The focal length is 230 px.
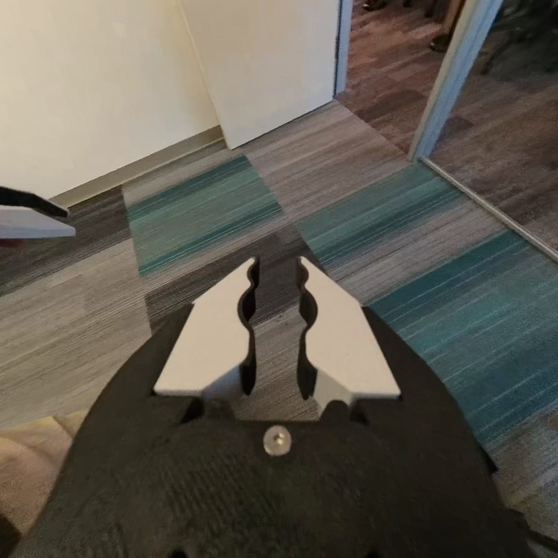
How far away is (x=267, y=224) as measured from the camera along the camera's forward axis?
1.39 metres

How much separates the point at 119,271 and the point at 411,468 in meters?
1.65

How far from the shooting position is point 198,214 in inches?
59.21

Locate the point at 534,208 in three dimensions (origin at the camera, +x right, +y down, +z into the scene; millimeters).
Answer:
(1286, -353, 1176)

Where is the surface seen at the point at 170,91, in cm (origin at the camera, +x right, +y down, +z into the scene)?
(-68.7, -118.7, 148.1)

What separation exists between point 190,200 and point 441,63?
227.4 centimetres

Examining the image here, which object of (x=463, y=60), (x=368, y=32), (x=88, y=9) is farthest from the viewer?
(x=368, y=32)

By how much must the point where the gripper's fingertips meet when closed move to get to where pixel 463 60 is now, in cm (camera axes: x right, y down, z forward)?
(79.8, -93.4, 86.2)

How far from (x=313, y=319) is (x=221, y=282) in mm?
44

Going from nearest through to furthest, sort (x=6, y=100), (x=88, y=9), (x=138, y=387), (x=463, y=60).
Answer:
(x=138, y=387), (x=463, y=60), (x=88, y=9), (x=6, y=100)

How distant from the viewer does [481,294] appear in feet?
3.37

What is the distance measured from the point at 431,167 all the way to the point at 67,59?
2.06m

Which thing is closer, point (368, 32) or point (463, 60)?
point (463, 60)

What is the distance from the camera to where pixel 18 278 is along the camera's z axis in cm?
147.3

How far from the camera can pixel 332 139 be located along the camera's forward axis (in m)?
1.65

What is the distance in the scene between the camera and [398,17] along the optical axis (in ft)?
7.76

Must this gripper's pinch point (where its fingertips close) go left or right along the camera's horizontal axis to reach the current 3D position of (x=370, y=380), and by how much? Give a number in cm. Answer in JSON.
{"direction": "right", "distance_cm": 2.6}

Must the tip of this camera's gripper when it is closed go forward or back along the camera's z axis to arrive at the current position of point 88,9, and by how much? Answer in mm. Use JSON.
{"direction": "forward", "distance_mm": 962}

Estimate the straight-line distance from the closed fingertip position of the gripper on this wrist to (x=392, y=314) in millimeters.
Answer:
1038

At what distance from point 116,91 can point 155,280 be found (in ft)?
3.76

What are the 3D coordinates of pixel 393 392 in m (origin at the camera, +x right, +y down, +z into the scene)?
(0.031, 0.031, 0.063)

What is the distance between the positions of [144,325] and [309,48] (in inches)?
77.09

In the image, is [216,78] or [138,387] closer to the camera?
[138,387]

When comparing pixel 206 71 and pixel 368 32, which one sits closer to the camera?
pixel 206 71

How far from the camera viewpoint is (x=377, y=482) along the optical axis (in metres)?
0.04

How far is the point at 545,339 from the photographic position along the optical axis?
0.91 meters

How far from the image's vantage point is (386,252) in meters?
1.19
